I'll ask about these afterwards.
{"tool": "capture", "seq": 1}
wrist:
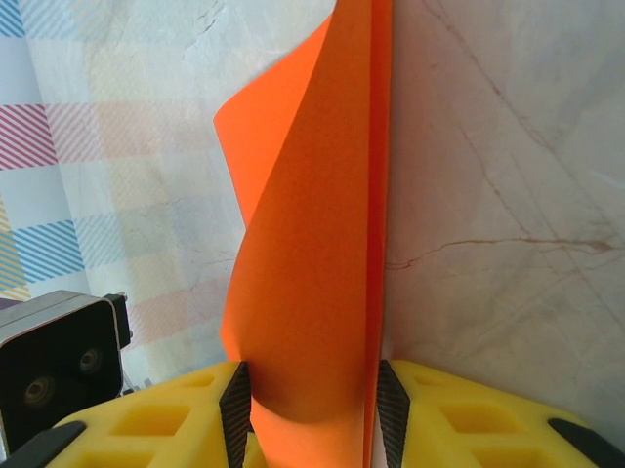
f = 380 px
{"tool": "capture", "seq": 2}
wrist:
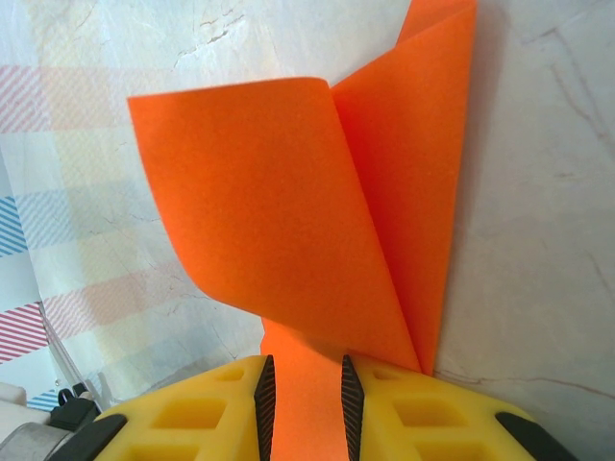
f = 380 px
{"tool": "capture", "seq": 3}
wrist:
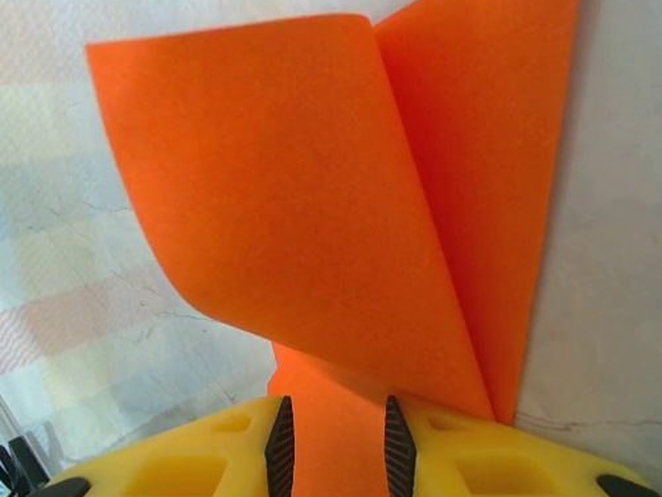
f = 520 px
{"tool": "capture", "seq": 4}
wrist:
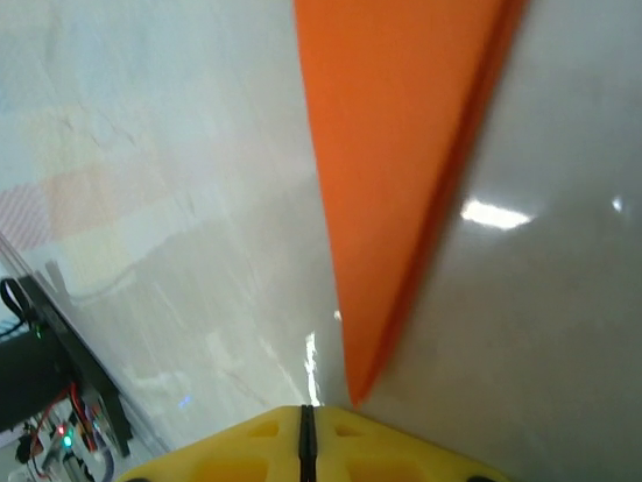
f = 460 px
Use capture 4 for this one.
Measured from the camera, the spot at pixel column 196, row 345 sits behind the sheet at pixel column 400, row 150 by 80mm.
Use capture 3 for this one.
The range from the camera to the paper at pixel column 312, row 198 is 71mm.
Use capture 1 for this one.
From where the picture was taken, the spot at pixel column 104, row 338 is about 140mm away.
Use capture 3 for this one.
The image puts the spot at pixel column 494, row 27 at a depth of 60mm.
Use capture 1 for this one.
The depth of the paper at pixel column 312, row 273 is 81mm.
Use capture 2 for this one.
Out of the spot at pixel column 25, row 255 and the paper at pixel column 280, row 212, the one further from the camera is the spot at pixel column 25, row 255.
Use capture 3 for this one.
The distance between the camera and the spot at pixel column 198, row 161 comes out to 72mm.
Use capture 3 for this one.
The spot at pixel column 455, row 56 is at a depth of 64mm.
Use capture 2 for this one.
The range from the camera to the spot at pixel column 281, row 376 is 110mm.
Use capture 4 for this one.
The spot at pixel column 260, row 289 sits 95mm from the camera.
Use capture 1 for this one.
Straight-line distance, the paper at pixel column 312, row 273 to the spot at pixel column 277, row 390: 33mm.
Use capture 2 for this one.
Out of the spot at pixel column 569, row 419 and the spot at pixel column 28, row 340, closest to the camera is the spot at pixel column 569, row 419.
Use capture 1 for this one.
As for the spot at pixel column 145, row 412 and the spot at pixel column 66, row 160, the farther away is the spot at pixel column 66, row 160.
